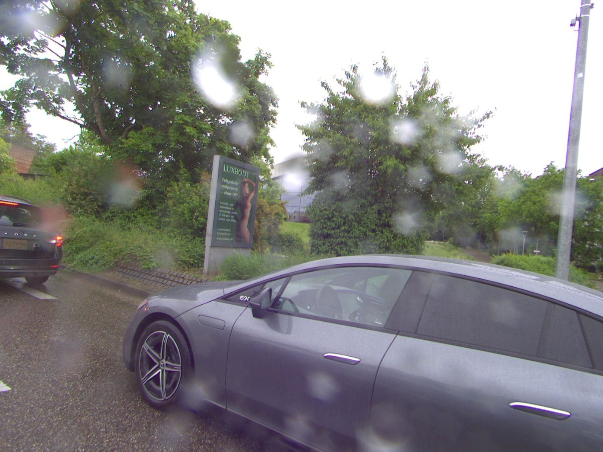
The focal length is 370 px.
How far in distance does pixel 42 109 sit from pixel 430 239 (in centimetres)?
1487

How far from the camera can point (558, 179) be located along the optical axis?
36.8 m

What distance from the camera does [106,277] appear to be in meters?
8.19

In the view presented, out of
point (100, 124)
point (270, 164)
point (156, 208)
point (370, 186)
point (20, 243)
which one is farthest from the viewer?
point (270, 164)

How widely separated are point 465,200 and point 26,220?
7577 millimetres

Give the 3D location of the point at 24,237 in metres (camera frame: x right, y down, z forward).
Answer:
(-4.29, 0.17, 5.87)

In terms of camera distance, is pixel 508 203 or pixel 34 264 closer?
pixel 34 264

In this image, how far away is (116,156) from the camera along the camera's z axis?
35.0 ft

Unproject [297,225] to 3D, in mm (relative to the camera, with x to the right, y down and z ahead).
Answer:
(-484, -98, 50818)

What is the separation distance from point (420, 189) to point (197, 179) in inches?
273

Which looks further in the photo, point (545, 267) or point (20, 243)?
point (545, 267)

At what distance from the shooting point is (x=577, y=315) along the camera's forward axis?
181 cm

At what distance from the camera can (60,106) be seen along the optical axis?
14.8m

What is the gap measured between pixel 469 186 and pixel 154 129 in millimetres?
9587

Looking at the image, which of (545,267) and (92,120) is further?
(545,267)

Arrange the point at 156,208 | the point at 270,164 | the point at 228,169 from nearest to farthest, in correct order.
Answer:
1. the point at 228,169
2. the point at 156,208
3. the point at 270,164

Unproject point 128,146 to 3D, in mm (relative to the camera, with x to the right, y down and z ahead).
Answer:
(-4687, -2068, 10250)

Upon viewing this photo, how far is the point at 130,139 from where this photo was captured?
1094cm

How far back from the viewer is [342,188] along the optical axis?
299 inches

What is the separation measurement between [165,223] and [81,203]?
3.18 meters

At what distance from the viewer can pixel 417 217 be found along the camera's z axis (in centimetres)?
792

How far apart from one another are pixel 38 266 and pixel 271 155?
21503mm

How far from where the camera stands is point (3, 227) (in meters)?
5.66
